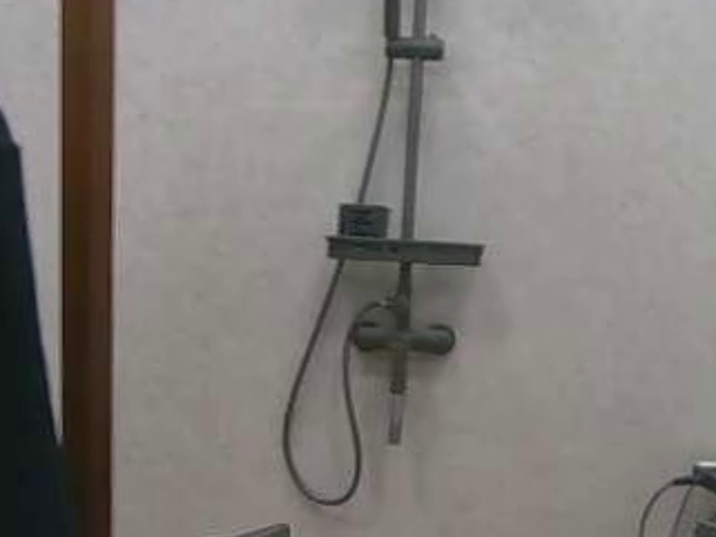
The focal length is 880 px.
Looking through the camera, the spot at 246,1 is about 67.8 in away.
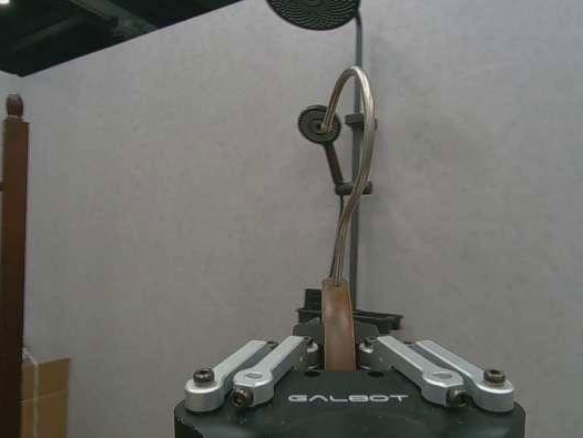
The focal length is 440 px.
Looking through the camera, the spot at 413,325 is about 46.3 in away.
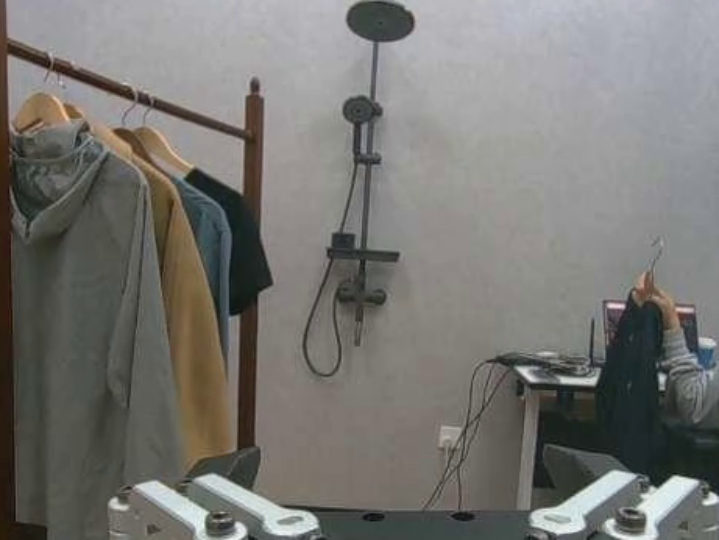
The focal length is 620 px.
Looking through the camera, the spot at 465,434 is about 97.0 in away.
